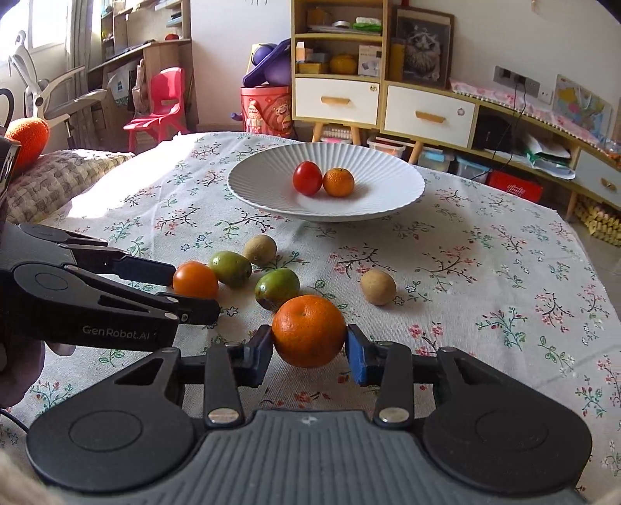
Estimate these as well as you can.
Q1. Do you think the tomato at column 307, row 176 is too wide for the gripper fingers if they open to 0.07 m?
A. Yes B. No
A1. B

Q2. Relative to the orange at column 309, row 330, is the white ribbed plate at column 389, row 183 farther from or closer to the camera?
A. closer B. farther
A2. B

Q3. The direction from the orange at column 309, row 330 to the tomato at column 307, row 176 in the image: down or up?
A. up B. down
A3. A

